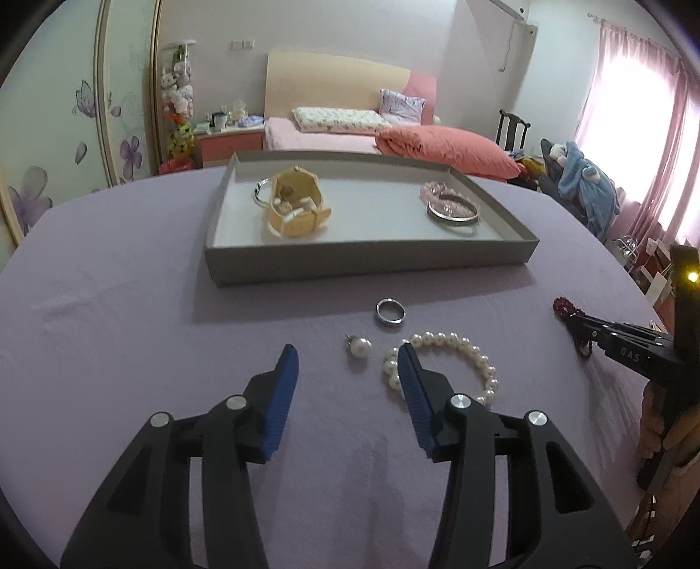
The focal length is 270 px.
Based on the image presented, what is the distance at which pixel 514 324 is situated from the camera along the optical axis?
7.86 inches

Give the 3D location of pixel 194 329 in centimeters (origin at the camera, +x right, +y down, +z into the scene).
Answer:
(-10.1, 2.9, 15.4)

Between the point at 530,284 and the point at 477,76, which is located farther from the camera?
the point at 477,76

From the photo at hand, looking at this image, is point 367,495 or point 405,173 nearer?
point 367,495

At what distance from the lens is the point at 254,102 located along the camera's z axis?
1612 mm

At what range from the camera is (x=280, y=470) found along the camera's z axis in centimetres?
10.6

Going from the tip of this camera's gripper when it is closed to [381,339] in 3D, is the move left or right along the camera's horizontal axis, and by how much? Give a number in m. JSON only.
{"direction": "right", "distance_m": 0.022}

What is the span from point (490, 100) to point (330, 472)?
326.7 cm

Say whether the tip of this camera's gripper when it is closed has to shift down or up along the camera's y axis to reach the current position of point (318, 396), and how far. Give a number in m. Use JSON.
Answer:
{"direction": "down", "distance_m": 0.026}

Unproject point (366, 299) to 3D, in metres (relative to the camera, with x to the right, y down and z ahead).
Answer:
(0.013, 0.010, 0.195)

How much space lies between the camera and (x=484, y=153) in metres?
1.151

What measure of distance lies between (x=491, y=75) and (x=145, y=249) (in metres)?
3.212

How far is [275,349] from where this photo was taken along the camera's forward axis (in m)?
0.155

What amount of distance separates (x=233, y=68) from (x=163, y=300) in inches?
83.55

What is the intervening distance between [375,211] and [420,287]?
0.116 m

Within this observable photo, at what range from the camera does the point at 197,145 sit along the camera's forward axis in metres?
1.507

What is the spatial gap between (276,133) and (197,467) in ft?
5.783

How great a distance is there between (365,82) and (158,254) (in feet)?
7.308

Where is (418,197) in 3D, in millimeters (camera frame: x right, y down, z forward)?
(92, -117, 335)

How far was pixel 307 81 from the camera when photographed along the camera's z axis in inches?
62.47

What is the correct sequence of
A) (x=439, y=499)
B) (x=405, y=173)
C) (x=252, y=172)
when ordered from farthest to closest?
1. (x=405, y=173)
2. (x=252, y=172)
3. (x=439, y=499)

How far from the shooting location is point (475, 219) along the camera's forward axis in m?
0.288

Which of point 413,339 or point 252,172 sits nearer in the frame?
point 413,339

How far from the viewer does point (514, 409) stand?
0.143m

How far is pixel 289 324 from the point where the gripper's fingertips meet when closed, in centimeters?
5.6

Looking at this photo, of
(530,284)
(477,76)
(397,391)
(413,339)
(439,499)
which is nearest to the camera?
(439,499)

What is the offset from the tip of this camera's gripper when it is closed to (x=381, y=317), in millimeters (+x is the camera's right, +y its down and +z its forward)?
(22, -13, 52)
